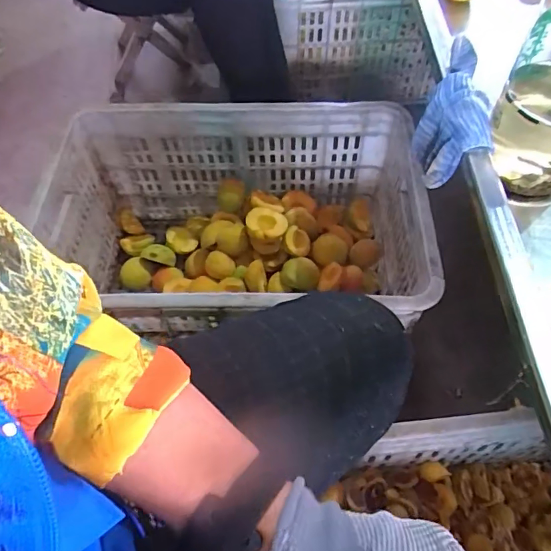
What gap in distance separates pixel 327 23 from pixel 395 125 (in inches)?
13.63

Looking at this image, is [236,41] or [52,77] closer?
[236,41]

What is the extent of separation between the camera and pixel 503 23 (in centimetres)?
66.8

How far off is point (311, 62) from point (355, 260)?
0.492 meters

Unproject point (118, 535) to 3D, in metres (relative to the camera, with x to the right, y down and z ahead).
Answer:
(-0.088, 0.146, 0.262)

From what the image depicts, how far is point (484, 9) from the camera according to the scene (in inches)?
25.45

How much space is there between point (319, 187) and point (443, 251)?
0.301m

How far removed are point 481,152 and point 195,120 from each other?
0.469 m

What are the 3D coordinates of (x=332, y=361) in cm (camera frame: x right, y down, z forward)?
(4.5, 6.7, 36.5)

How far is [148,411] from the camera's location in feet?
0.792

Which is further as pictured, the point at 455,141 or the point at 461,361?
the point at 461,361

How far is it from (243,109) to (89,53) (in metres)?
0.771

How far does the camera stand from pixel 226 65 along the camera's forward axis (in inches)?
39.74

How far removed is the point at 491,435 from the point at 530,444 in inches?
3.53

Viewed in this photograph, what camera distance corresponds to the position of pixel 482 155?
40.2cm

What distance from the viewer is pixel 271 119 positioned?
72.4 cm

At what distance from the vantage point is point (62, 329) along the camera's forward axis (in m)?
0.229

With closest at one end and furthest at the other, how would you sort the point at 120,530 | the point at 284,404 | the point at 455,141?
1. the point at 120,530
2. the point at 284,404
3. the point at 455,141

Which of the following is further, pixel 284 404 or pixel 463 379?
pixel 463 379

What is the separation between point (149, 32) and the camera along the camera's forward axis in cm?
108.7

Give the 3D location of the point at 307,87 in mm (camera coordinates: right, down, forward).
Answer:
(74, -429, 1066)

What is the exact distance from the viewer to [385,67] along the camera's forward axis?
1.021 meters

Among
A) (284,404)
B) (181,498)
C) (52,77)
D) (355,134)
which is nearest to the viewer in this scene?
(181,498)
